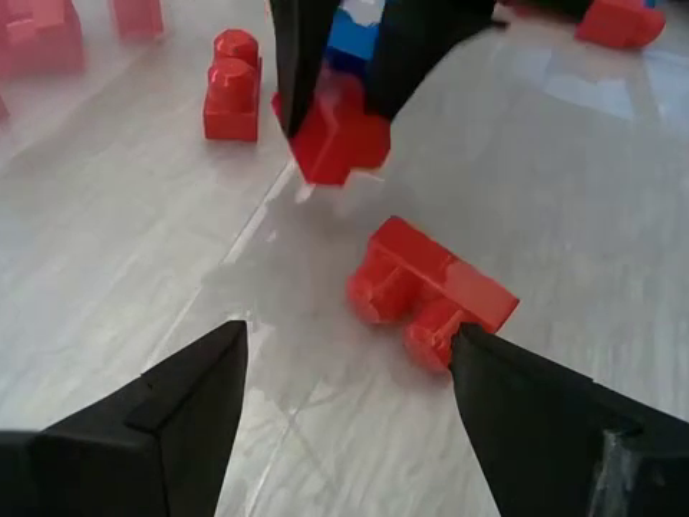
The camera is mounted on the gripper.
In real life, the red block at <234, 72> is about 6.7 centimetres long.
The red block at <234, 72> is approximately 2.8 centimetres in width.
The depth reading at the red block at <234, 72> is 25.6 centimetres.
